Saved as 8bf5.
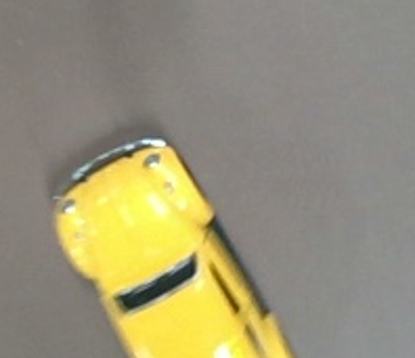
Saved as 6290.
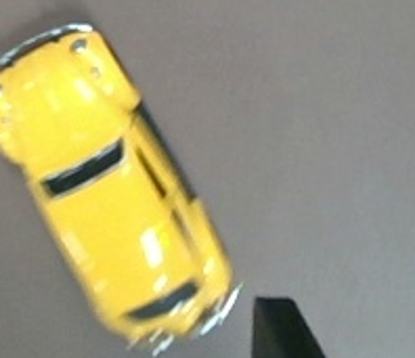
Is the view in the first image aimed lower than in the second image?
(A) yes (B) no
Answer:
(B) no
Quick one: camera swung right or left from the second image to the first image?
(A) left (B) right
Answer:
(A) left
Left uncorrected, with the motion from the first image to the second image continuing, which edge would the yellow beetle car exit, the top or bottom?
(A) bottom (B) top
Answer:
(B) top
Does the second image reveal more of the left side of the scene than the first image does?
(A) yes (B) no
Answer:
(B) no
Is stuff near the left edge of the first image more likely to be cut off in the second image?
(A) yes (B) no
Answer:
(A) yes
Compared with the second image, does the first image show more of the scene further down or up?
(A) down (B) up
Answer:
(B) up
